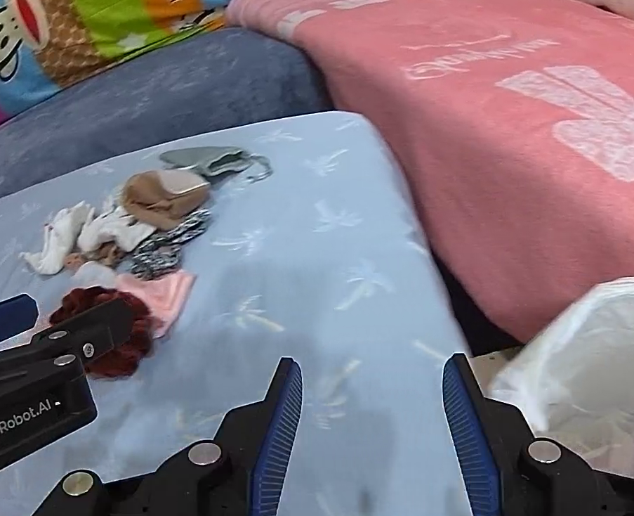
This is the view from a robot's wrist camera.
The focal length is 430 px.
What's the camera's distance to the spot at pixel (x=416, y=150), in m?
0.536
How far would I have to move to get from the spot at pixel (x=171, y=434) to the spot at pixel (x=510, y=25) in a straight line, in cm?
77.1
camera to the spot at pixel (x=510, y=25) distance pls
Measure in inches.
24.8
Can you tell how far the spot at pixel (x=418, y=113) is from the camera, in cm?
50.1
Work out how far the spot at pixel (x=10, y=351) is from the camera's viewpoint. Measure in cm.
10.4
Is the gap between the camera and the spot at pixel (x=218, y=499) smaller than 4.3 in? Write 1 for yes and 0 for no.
1
